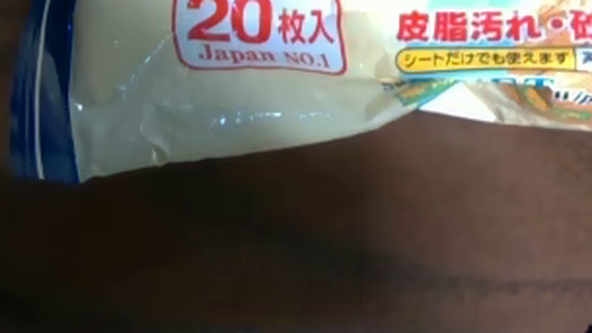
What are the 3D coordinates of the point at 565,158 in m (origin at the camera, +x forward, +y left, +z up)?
(0.171, -0.072, 0.002)

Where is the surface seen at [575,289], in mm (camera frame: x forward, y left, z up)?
(168, -72, -31)

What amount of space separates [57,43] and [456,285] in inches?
4.25

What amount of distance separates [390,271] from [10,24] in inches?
4.14

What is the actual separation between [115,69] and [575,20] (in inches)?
3.63

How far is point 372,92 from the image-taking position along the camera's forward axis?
0.132 metres

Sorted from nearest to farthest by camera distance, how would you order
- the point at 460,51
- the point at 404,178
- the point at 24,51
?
the point at 24,51 < the point at 460,51 < the point at 404,178

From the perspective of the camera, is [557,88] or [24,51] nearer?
[24,51]

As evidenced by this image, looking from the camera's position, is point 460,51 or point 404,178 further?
point 404,178

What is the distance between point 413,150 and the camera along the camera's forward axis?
0.160 metres

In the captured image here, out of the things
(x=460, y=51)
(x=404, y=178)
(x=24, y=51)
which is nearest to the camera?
(x=24, y=51)

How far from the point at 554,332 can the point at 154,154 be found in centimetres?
11.2

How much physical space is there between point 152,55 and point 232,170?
38 mm

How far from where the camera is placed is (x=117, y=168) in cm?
11.6

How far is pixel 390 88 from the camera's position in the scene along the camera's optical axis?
0.133 meters

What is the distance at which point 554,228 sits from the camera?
0.552 ft

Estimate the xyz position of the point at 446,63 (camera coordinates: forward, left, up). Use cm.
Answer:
(13.2, -3.1, 2.2)

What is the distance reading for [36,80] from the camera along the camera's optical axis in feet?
0.360

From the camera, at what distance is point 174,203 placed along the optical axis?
0.470 feet

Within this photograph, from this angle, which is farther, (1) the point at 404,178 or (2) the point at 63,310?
(1) the point at 404,178

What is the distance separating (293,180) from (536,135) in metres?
0.068

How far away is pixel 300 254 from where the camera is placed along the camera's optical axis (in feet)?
0.491

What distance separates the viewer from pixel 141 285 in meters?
0.140
